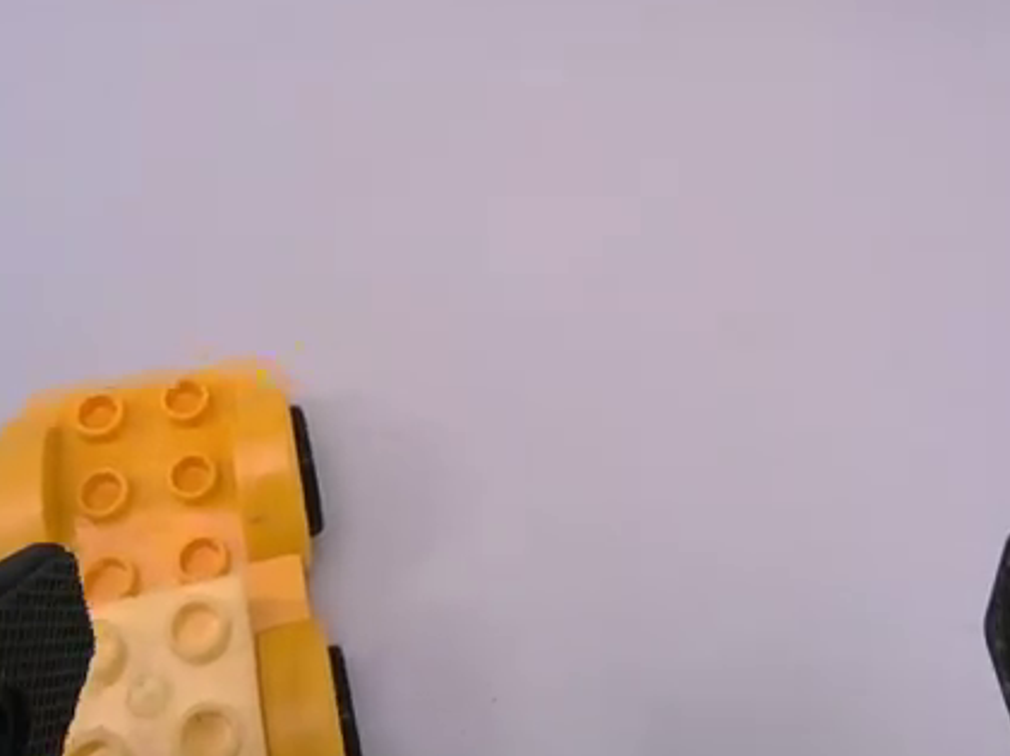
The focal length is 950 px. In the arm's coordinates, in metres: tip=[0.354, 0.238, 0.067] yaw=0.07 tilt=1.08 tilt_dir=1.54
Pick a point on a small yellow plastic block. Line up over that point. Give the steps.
Small yellow plastic block: pixel (166, 738)
Spot straight below the gripper: (444, 739)
Error right in the picture ≈ -0.044 m
Error up in the picture ≈ -0.005 m
Picture right, in the arm's axes = (cos(yaw), sin(yaw)) = (cos(0.07), sin(0.07)) = (0.998, 0.070)
Picture up, in the arm's axes = (-sin(yaw), cos(yaw)) = (-0.070, 0.998)
Move = error right × picture right + error up × picture up = -0.044 × (0.998, 0.070) + (-0.005) × (-0.070, 0.998) = (-0.044, -0.008) m
New position = tip + move = (0.354, 0.238) + (-0.044, -0.008) = (0.310, 0.230) m
Distance to move = √((-0.044)² + (-0.008)²) = 0.045 m
Already lined up (within 0.02 m)? 0.045 ≥ 0.02, so no
